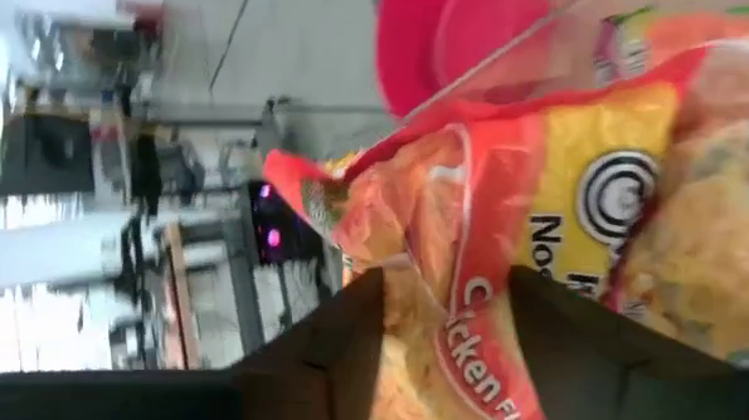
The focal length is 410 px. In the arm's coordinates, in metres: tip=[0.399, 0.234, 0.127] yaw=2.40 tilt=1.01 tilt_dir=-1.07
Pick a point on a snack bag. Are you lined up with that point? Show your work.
Snack bag: at (709, 278)
Spot straight below the gripper: (444, 279)
Error right in the image ≈ 0.049 m
Error up in the image ≈ 0.004 m
Image right, in the arm's axes = (cos(yaw), sin(yaw)) = (cos(2.40), sin(2.40)) = (-0.737, 0.675)
Image up, in the arm's axes = (-sin(yaw), cos(yaw)) = (-0.675, -0.737)
Move = error right · image right + error up · image up = 0.049 · (-0.737, 0.675) + 0.004 · (-0.675, -0.737) = (-0.039, 0.030) m
Target = tip + move = (0.399, 0.234) + (-0.039, 0.030) = (0.360, 0.264) m
Distance to move = √((-0.039)² + 0.030²) = 0.049 m
Lined up (within 0.02 m)? 0.049 ≥ 0.02, so no
